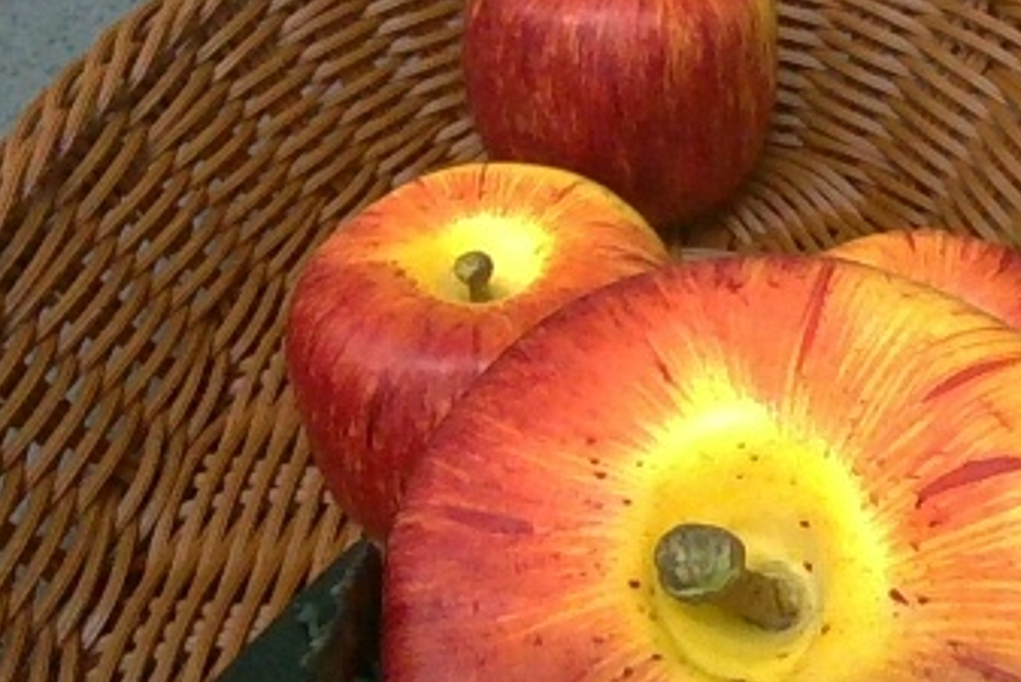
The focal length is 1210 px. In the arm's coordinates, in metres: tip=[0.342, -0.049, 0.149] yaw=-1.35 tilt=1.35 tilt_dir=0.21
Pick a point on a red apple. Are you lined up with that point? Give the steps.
Red apple: at (419, 289)
Going straight down, the gripper lands at: (750, 555)
Offset right in the image ≈ -0.041 m
Offset up in the image ≈ 0.085 m
Image right, in the arm's axes = (cos(yaw), sin(yaw)) = (cos(-1.35), sin(-1.35)) = (0.219, -0.976)
Image up, in the arm's axes = (-sin(yaw), cos(yaw)) = (0.976, 0.219)
Move = offset right × image right + offset up × image up = -0.041 × (0.219, -0.976) + 0.085 × (0.976, 0.219) = (0.074, 0.059) m
Target = tip + move = (0.342, -0.049) + (0.074, 0.059) = (0.416, 0.010) m
Distance to move = √(0.074² + 0.059²) = 0.095 m
Lined up (within 0.02 m)? 0.095 ≥ 0.02, so no
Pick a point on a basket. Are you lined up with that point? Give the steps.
Basket: at (22, 501)
Going straight down, the gripper lands at: (750, 555)
Offset right in the image ≈ -0.114 m
Offset up in the image ≈ 0.074 m
Image right, in the arm's axes = (cos(yaw), sin(yaw)) = (cos(-1.35), sin(-1.35)) = (0.219, -0.976)
Image up, in the arm's axes = (-sin(yaw), cos(yaw)) = (0.976, 0.219)
Move = offset right × image right + offset up × image up = -0.114 × (0.219, -0.976) + 0.074 × (0.976, 0.219) = (0.047, 0.127) m
Target = tip + move = (0.342, -0.049) + (0.047, 0.127) = (0.389, 0.078) m
Distance to move = √(0.047² + 0.127²) = 0.135 m
Lined up (within 0.02 m)? 0.135 ≥ 0.02, so no
